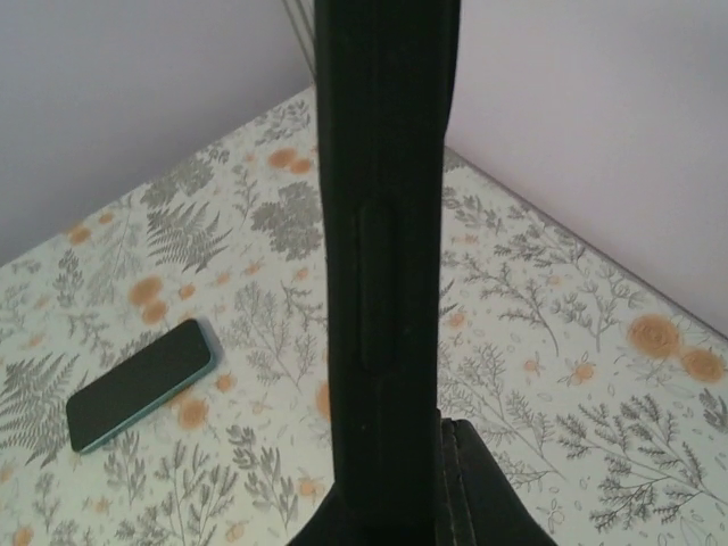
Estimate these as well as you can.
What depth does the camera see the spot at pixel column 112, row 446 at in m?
0.465
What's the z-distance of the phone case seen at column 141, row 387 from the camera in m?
0.485
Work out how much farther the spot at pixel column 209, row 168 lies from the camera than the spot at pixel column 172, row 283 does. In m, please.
0.122
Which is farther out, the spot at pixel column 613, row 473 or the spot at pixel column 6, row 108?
spot at pixel column 6, row 108
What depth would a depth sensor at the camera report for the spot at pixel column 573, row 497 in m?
0.325
